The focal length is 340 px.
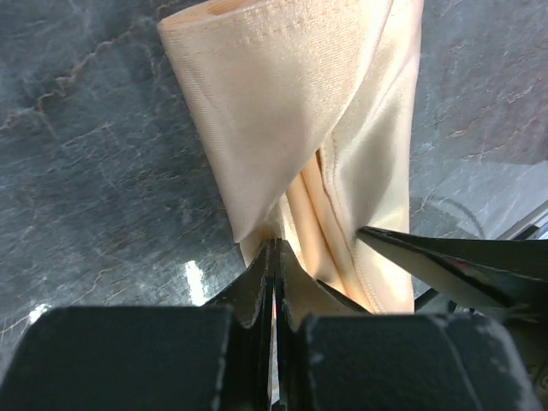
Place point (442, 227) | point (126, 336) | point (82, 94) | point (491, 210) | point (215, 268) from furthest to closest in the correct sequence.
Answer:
point (491, 210) > point (442, 227) > point (215, 268) > point (82, 94) > point (126, 336)

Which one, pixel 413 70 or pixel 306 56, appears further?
pixel 413 70

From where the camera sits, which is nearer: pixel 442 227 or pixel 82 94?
pixel 82 94

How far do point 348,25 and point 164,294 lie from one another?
117mm

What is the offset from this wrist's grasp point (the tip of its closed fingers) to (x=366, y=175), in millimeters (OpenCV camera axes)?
(44, -34, 12)

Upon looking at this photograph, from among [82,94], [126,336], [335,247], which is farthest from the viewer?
[335,247]

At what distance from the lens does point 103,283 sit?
11.4 centimetres

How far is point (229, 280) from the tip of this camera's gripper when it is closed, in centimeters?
2.5

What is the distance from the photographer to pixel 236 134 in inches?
4.37

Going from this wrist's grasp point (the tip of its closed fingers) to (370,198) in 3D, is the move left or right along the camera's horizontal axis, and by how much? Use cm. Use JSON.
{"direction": "right", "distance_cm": 4.8}

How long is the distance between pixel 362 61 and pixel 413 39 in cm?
3.9

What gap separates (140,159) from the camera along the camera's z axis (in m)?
0.102

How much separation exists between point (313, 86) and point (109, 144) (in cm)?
6.6

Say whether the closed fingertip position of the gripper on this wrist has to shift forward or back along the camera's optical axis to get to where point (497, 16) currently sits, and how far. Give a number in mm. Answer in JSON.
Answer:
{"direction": "forward", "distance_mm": 32}

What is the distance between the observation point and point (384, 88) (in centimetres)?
14.2

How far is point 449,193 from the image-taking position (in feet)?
0.821

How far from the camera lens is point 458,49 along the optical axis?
17.4cm

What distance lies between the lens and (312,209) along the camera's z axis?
152 millimetres

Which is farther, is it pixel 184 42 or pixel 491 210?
pixel 491 210

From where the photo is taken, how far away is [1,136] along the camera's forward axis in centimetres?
8.0

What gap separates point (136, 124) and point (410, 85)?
0.393 feet

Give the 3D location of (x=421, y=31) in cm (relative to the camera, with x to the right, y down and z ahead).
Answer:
(6.5, -8.0, 15.0)

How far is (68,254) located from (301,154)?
0.273 feet

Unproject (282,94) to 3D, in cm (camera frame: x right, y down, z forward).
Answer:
(0.1, -3.6, 10.9)

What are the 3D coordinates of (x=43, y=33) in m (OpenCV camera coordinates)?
(-0.054, -0.040, 0.076)

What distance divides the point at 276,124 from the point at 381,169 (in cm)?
7.3

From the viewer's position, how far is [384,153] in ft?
0.529
